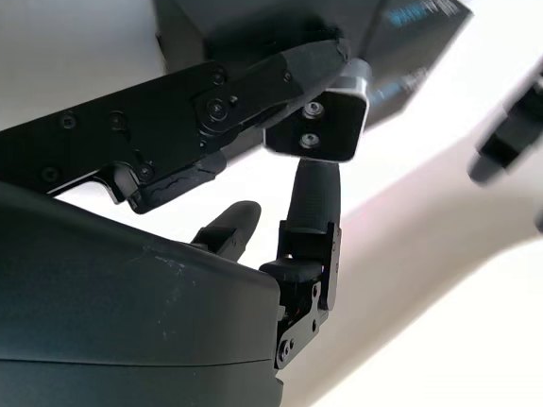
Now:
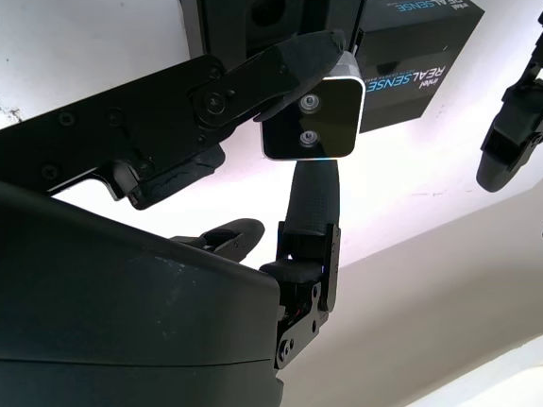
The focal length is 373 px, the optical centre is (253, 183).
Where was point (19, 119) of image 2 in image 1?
out of view
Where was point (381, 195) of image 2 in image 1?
[347, 169]
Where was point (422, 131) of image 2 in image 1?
hidden
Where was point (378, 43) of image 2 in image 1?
[378, 63]
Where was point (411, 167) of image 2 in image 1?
[375, 140]
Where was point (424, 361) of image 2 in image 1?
[390, 302]
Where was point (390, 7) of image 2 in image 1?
[384, 18]
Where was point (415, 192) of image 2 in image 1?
[375, 158]
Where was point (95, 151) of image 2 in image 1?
on the gripper
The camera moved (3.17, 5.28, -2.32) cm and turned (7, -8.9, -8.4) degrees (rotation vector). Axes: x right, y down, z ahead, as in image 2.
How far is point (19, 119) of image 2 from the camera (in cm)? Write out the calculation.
Match in image 1: out of view, so can't triangulate
Depth ≈ 20.7 cm
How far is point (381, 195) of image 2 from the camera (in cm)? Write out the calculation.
Match in image 1: (347, 169)
Lens distortion: small
With the camera's turn undone = (347, 169) rotated by (-7, 8.9, 8.4) degrees = (410, 234)
Parallax in y = 234 − 195 = 39 px
Pixels from centre = 234 − 183 = 51 px
Depth = (focal length × move down − pixels from centre × move ahead) / parallax = (373 × 5.28 − 51 × (-2.32)) / 39 = (1969.44 − (-118.32)) / 39 = 2087.76 / 39 = 53.5 cm
